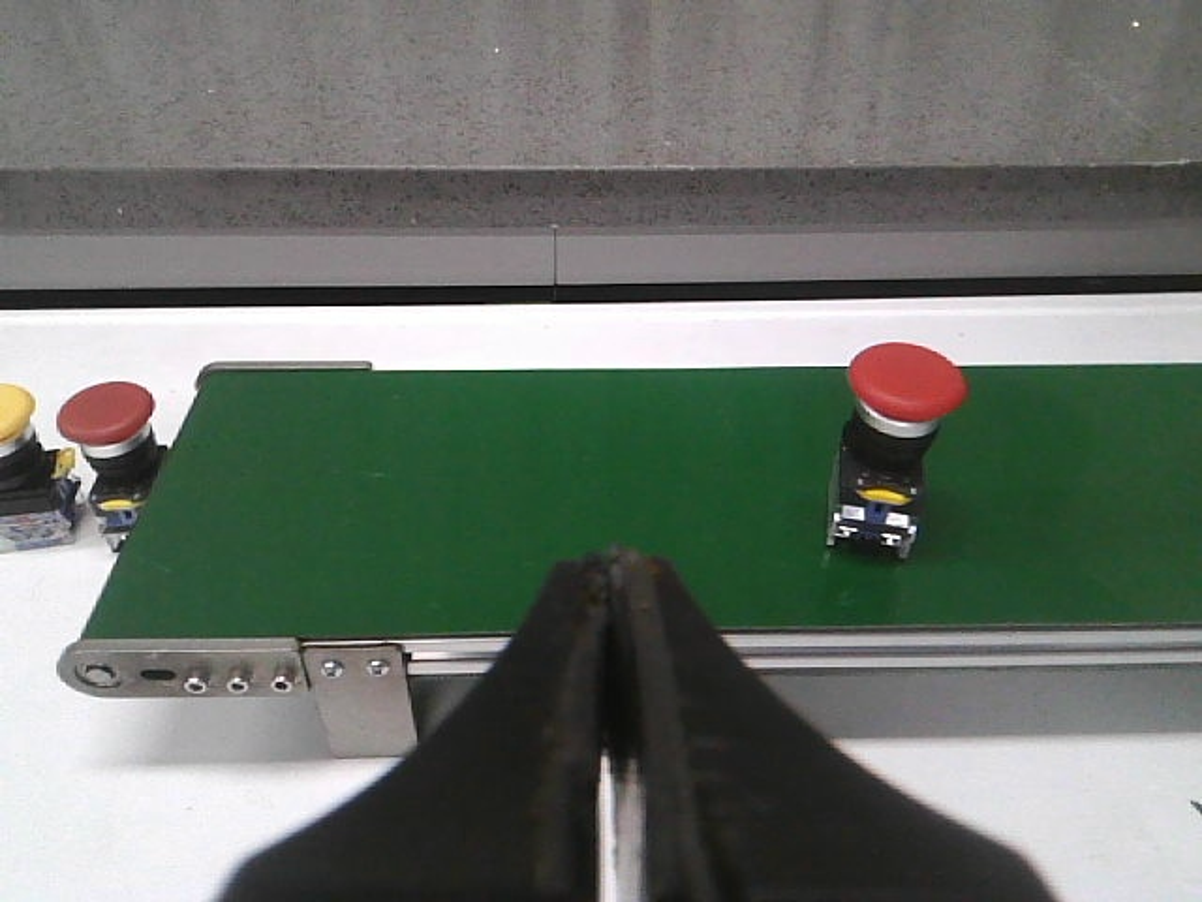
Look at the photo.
**To grab the yellow button at (14, 399) from the side while staying clear of the red button at (911, 384), approach from its left or right side, camera's view?**
left

**Tallying items from right to left across the image, does the yellow button at (14, 399) get tallied before the red button at (911, 384)?**
no

